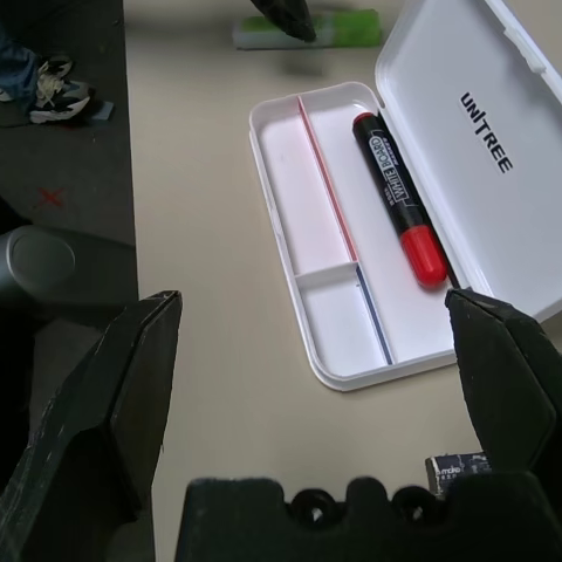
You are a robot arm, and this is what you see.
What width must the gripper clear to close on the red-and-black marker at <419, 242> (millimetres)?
19 mm.
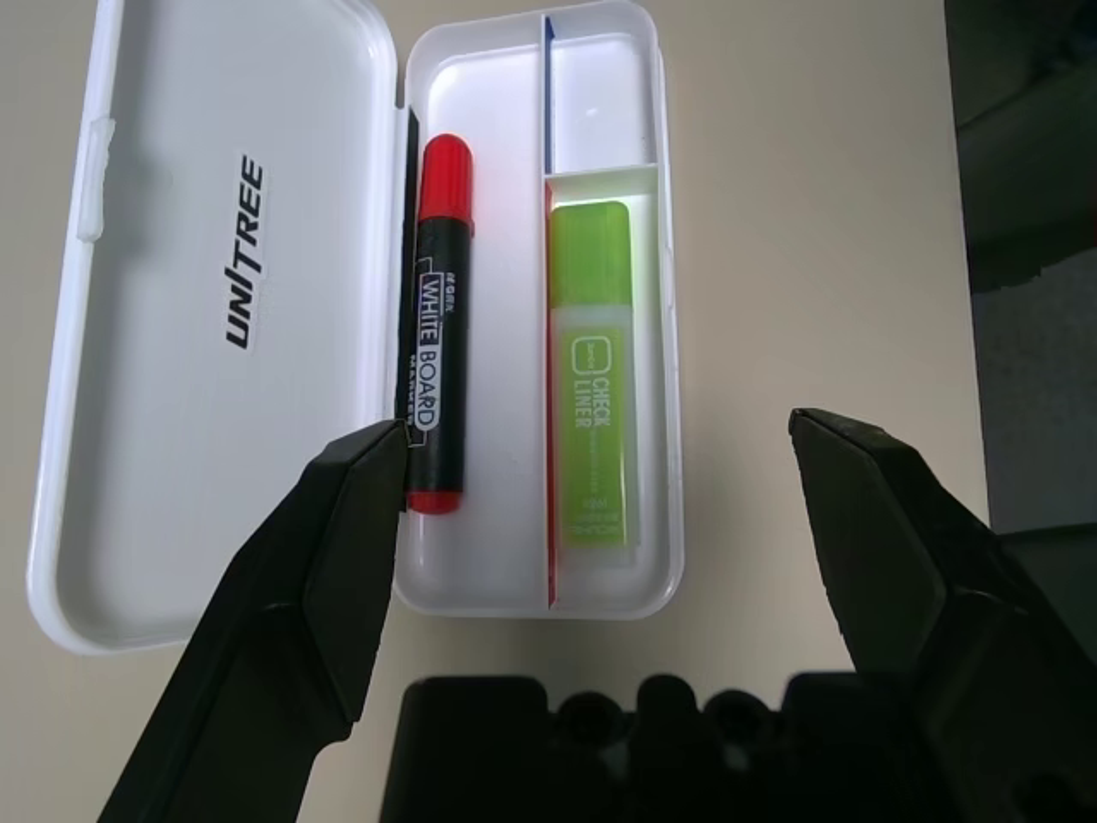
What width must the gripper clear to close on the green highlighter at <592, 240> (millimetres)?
24 mm.
